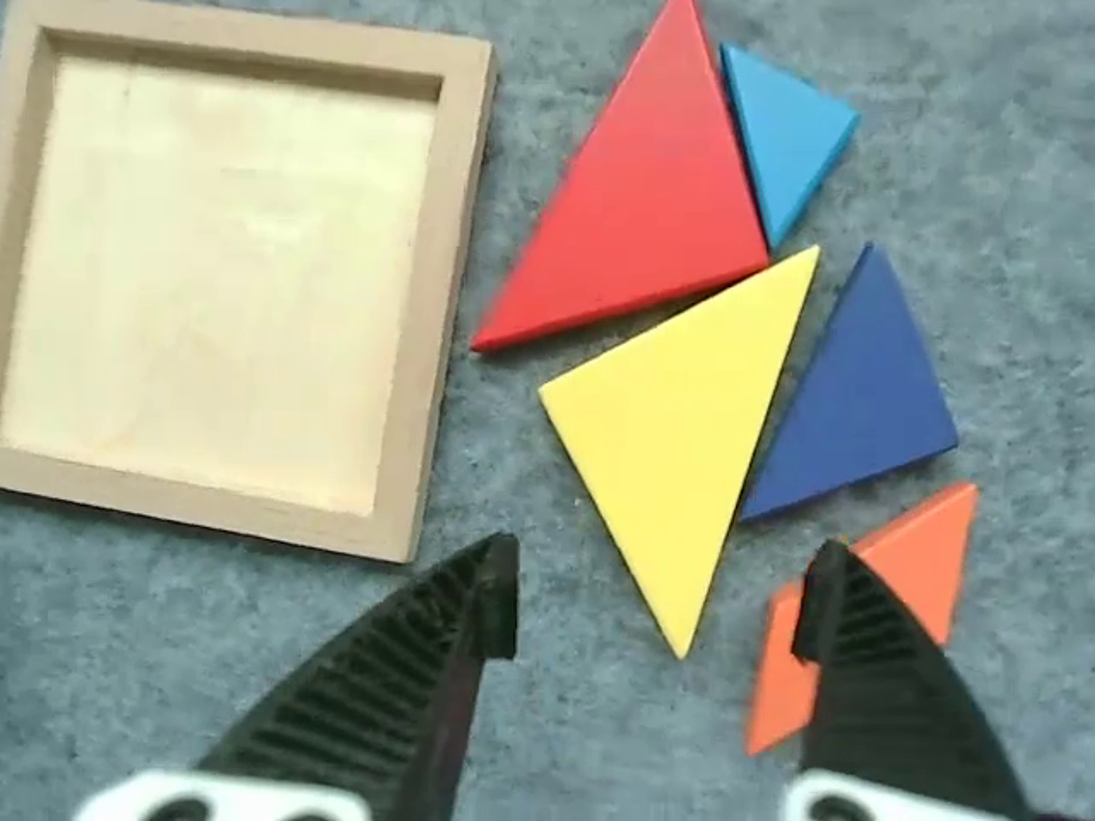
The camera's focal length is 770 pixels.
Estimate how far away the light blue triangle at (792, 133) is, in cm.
15.7
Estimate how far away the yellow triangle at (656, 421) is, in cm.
16.9
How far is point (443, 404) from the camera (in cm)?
18.2
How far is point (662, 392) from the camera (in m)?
0.167
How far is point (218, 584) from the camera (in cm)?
18.8
